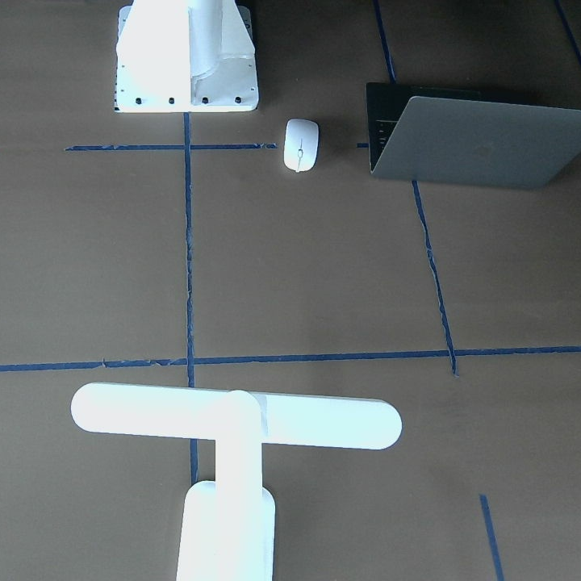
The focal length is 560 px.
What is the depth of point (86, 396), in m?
0.46
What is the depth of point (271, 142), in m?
1.01
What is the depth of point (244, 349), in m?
0.85
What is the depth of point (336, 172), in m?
0.99
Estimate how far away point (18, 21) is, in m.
1.11
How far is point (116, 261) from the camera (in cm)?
89.9
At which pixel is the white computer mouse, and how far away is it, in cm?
(300, 153), 97.3 cm
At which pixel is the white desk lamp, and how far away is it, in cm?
(228, 523), 42.5 cm
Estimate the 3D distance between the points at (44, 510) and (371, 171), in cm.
74.6
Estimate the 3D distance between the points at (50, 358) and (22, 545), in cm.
25.3
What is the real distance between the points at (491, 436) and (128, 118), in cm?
80.0
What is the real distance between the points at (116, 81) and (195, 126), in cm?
17.6
